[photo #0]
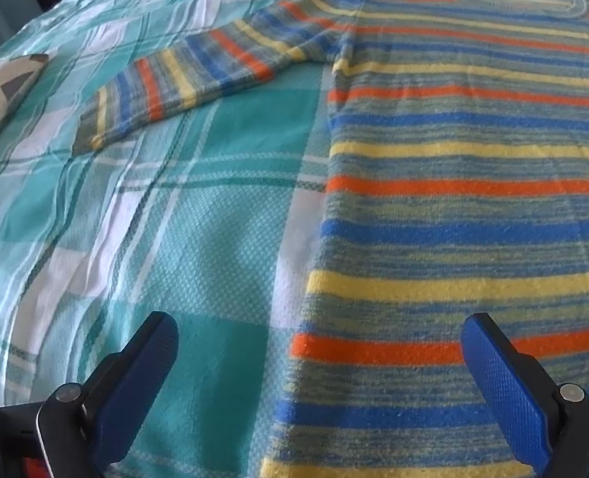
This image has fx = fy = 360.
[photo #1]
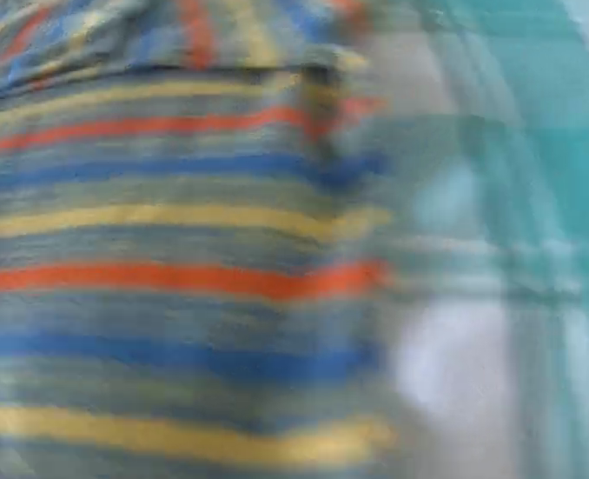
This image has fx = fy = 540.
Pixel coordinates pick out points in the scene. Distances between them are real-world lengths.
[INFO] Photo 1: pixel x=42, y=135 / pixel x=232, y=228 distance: 11.5 cm
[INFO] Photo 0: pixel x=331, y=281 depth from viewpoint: 16.1 cm
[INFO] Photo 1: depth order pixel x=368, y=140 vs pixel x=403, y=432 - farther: Pixel x=368, y=140
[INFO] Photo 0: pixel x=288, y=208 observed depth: 19.3 cm
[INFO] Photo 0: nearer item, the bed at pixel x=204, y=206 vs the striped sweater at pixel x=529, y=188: The striped sweater
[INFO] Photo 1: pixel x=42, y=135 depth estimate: 23.3 cm
